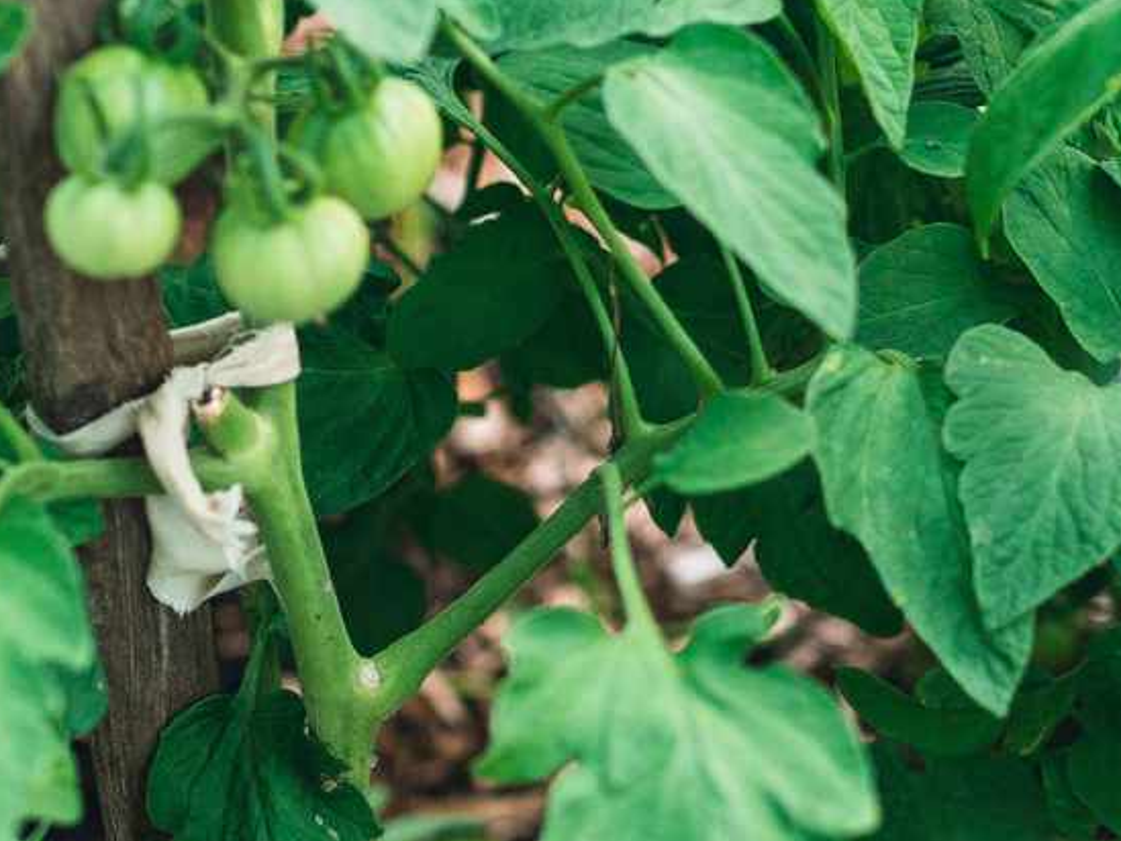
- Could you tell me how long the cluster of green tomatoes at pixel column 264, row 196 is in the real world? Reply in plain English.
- 7 centimeters end to end.
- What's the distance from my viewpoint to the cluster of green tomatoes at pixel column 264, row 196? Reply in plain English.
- The camera is 64 centimeters from the cluster of green tomatoes at pixel column 264, row 196.
